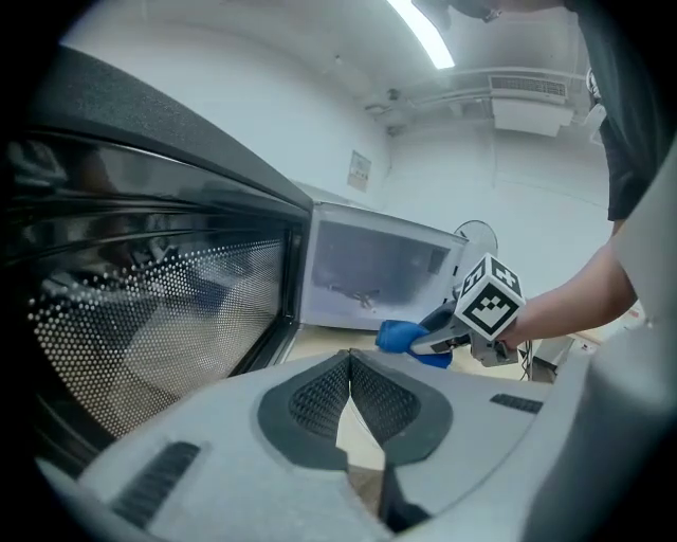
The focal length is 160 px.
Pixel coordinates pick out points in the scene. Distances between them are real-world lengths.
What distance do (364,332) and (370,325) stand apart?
1.10 inches

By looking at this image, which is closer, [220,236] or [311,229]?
[220,236]

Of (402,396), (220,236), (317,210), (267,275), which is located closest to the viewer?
(402,396)

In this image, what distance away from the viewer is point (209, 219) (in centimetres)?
7.1

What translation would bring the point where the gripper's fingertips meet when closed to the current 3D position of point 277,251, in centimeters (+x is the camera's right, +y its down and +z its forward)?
(-8.6, -7.8, 7.7)

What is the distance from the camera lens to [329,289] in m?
0.320

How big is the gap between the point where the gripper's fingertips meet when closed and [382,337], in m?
0.185

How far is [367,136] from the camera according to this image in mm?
2041

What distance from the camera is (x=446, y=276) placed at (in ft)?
1.053

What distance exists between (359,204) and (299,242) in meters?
2.417

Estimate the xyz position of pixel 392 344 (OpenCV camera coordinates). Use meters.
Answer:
(0.089, 0.127, 0.258)

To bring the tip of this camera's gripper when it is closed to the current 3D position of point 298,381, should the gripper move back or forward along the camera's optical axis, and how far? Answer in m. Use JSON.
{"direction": "back", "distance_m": 0.041}

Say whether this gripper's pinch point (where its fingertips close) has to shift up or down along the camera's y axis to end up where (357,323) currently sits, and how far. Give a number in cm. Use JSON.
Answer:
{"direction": "down", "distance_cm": 5.6}

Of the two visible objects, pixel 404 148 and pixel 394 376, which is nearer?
pixel 394 376

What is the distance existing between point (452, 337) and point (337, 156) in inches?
92.95

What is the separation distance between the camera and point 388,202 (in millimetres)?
2582

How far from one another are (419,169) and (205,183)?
9.525 ft

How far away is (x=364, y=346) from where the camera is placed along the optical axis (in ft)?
0.989

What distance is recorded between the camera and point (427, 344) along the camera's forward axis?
22.5cm

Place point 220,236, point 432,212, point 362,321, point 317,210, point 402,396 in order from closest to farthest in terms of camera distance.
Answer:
point 402,396 < point 220,236 < point 317,210 < point 362,321 < point 432,212

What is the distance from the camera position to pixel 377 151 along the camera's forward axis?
227.0 cm

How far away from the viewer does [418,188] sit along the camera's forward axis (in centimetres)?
217.5

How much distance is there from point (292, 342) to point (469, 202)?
247.0cm

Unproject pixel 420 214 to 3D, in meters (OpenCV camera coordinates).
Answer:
(1.184, -0.865, 2.186)

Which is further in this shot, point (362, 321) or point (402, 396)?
point (362, 321)

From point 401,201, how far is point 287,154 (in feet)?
6.028

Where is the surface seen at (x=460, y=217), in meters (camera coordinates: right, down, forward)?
(1.573, -0.720, 1.771)
